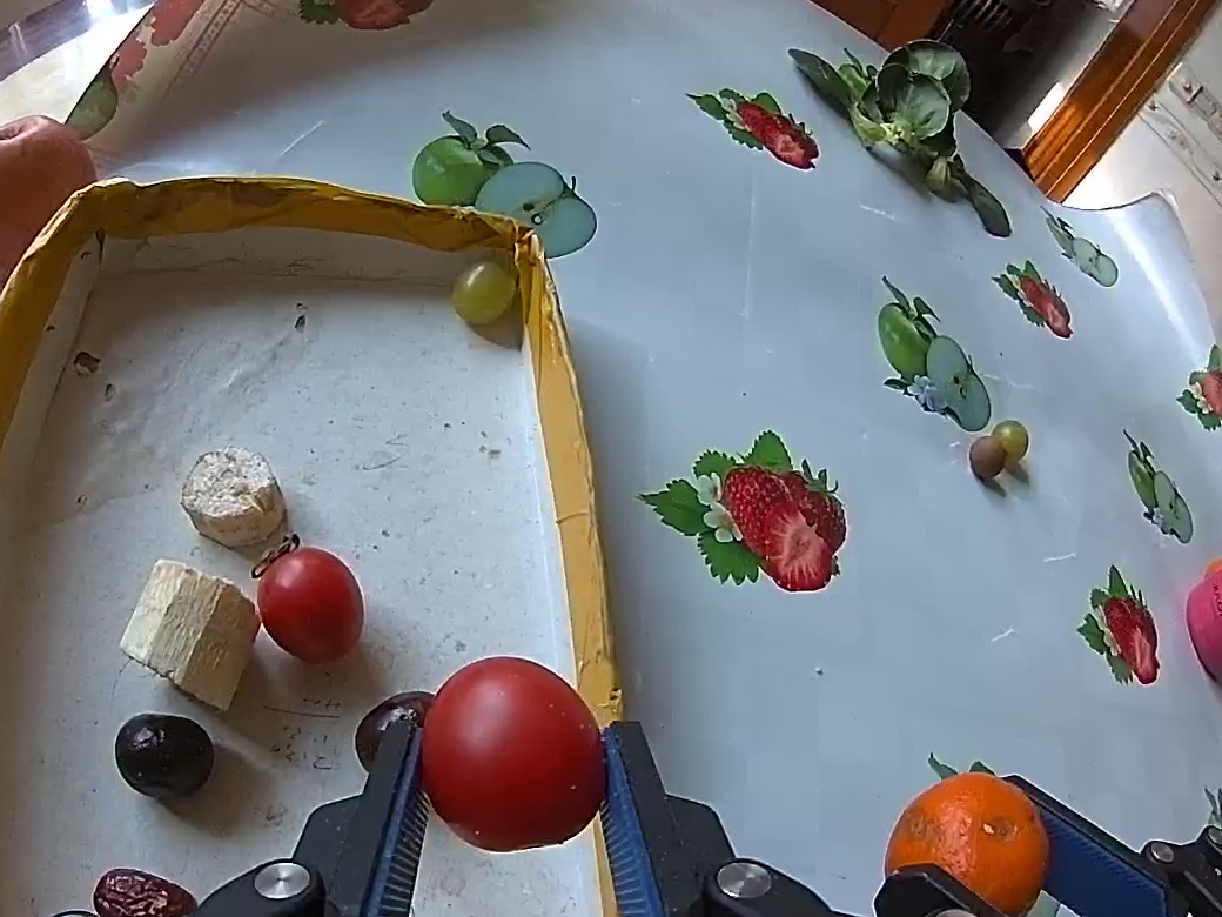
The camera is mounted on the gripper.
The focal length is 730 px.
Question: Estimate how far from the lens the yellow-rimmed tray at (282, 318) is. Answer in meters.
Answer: 0.259 m.

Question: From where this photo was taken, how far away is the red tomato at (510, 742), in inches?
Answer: 4.2 in.

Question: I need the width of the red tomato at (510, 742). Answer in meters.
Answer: 0.028 m.

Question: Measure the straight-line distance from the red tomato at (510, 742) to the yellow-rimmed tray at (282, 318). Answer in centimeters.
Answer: 21.4 cm.

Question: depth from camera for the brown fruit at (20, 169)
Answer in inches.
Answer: 8.1 in.

